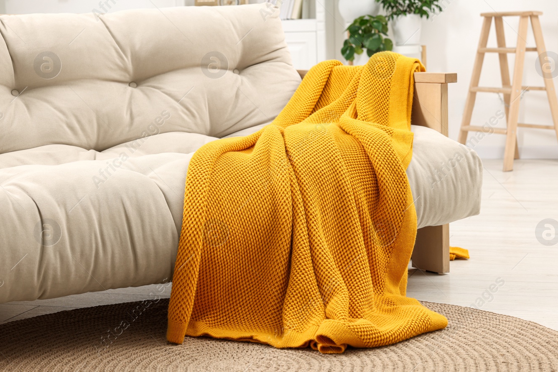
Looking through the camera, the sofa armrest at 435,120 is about 326 centimeters away.
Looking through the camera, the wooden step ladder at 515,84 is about 483 centimeters away.
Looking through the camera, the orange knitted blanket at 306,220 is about 289 centimeters away.
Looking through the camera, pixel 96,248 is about 277 centimeters away.
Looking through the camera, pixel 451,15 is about 516 centimeters away.
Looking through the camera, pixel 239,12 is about 354 centimeters away.
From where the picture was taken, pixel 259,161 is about 294 centimeters away.
